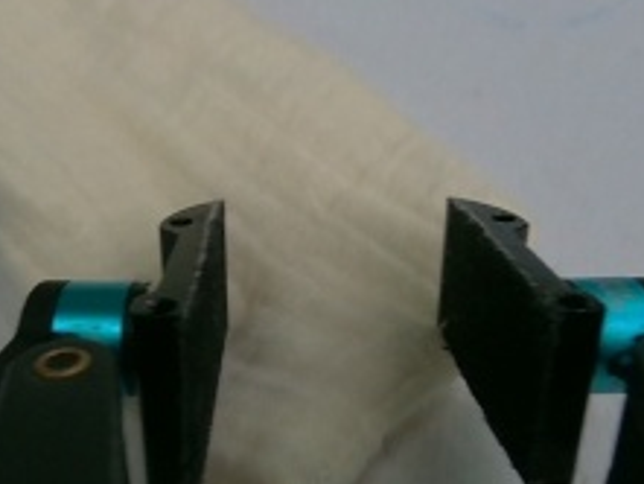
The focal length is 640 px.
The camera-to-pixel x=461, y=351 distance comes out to 3.7 in.
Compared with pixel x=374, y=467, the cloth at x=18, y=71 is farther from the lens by 1.3 in.
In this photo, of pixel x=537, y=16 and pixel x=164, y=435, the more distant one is pixel x=537, y=16.
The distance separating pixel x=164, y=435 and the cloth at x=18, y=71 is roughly 4.3 in.
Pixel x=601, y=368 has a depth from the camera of 3.0 in.
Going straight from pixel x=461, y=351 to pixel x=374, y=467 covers 1.1 in.
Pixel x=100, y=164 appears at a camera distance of 5.0 in.
